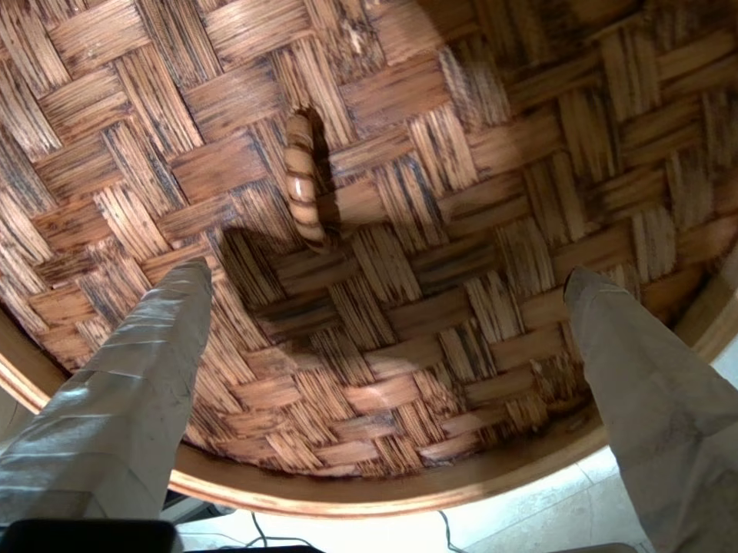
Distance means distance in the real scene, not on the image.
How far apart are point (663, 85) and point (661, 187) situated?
0.092 ft

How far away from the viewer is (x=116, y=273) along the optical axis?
0.504 ft

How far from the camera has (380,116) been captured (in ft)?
0.426

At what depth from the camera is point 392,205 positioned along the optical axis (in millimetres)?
141

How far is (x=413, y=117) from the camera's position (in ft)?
0.426

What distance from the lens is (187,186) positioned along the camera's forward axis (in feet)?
0.457

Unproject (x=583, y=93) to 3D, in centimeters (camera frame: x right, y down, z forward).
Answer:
(5.5, -4.7, 13.1)

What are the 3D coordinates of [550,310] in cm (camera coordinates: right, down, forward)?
(5.7, 1.1, 16.0)

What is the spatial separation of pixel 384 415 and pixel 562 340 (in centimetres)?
6.6

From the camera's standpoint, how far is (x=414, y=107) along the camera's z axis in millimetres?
129

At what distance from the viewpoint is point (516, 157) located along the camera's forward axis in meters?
0.136

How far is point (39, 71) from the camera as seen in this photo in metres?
0.129

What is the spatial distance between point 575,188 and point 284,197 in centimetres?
8.1

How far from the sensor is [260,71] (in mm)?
126

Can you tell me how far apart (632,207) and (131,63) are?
14.4 centimetres

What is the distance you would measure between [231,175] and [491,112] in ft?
0.236

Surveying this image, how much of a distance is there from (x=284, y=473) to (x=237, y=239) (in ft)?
0.341

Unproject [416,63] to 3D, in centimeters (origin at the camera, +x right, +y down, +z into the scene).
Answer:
(1.1, -5.3, 12.5)
